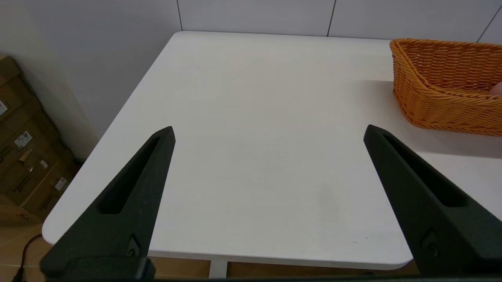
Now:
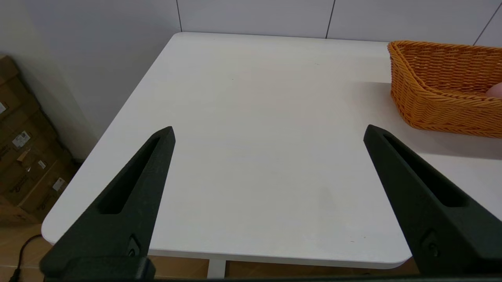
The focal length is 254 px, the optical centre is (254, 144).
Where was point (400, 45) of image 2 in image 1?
[402, 43]
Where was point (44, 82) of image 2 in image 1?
[46, 82]
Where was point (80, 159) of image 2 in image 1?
[81, 159]
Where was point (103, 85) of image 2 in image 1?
[104, 84]
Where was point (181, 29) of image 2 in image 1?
[181, 28]
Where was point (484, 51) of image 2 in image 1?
[488, 48]
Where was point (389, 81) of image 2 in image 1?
[391, 79]
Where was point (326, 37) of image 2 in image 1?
[327, 35]
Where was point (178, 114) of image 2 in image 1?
[178, 112]
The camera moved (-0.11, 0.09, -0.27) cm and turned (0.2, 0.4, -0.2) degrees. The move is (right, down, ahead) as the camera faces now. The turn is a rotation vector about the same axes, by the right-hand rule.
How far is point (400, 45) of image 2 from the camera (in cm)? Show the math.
Match in image 1: (402, 43)
Lens distortion: small
Corrected for the turn = (402, 43) rotated by (-0.2, -0.4, 0.2) degrees = (400, 45)
Shift in x = 400 - 400 = 0 px, too small to triangulate
Depth by eye: about 49.9 cm
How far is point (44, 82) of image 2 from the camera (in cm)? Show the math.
Match in image 1: (46, 82)
Lens distortion: small
Corrected for the turn = (46, 82) rotated by (-0.2, -0.4, 0.2) degrees = (43, 82)
Shift in x = 43 - 44 = -1 px, too small to triangulate
Depth by eye: about 80.4 cm
